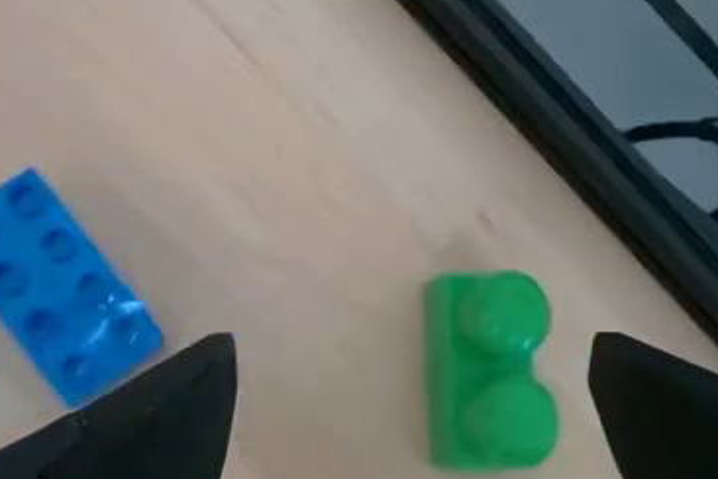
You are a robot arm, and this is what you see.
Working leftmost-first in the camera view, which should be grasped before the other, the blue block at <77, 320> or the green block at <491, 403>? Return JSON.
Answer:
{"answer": "the blue block"}
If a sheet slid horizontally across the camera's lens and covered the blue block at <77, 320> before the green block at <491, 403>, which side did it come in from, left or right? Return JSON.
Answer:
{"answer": "left"}
